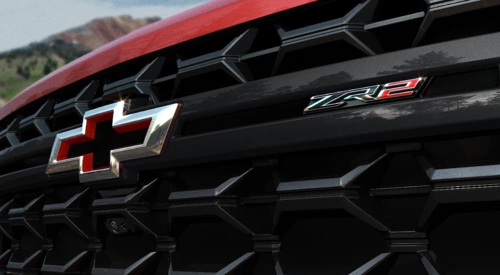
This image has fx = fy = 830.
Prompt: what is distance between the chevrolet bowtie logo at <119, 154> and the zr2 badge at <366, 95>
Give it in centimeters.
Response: approx 39.8 centimeters

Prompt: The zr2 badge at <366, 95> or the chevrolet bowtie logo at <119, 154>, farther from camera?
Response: The chevrolet bowtie logo, by depth.

